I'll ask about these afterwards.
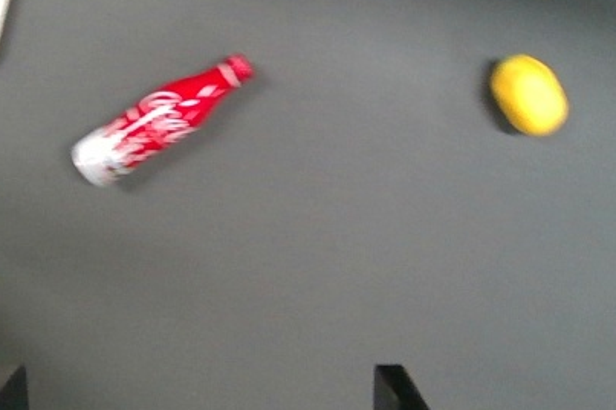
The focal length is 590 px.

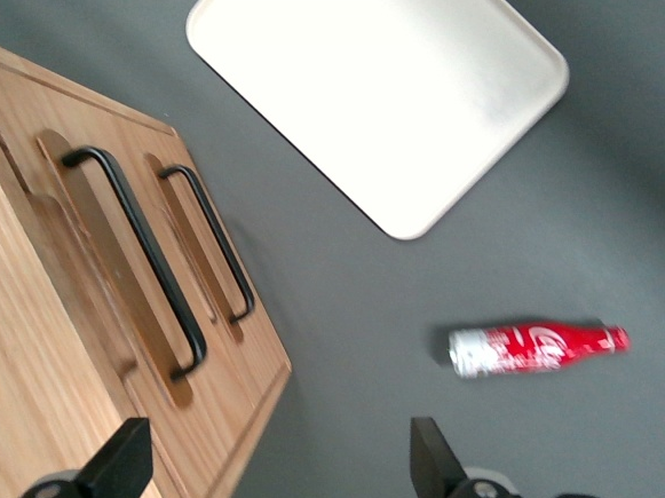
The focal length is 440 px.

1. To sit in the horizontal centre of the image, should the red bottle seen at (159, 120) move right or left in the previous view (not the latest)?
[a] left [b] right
[b]
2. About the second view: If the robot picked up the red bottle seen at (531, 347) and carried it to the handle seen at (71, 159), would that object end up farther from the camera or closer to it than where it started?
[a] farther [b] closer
[b]
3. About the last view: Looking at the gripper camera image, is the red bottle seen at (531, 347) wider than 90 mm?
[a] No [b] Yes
[a]
